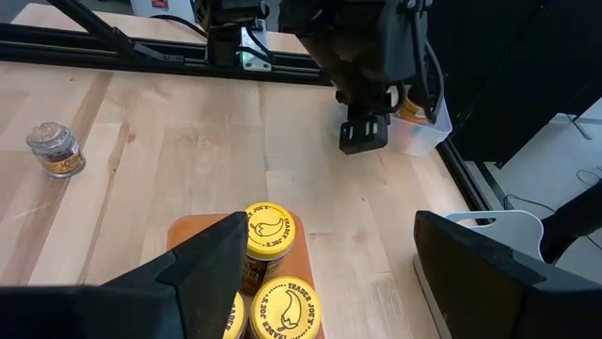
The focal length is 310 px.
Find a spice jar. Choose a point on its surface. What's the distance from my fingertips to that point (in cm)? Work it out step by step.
Where the fingertips would meet: at (333, 223), depth: about 10.9 cm
Spice jar: at (51, 140), depth: about 32.5 cm
Ahead = object depth - fingertip depth = 32.5 - 10.9 = 21.6 cm
Right of the fingertips: about -28.2 cm
Down from the fingertips: about -5.1 cm
Straight-line distance = sqrt(ahead^2 + right^2 + down^2) = sqrt(21.6^2 + (-28.2)^2 + (-5.1)^2) = 35.9 cm
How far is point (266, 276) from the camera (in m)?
0.26
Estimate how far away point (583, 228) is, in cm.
125.7
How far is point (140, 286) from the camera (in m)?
0.06
